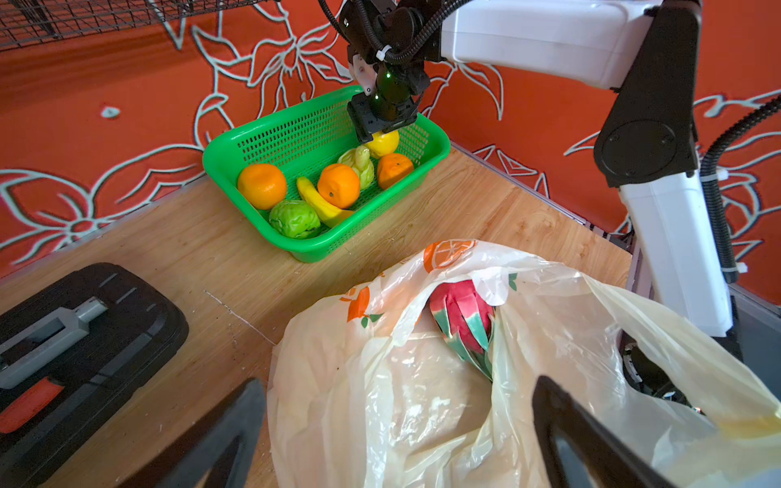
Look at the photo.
Were the banana moved across to the gripper's other side, would it appear left of the gripper in the image?
Answer:
no
If the big orange at pixel [340, 181] were moved to the opposite side of the gripper, would it then be to the right of the gripper from the camera's view?
Answer:
yes
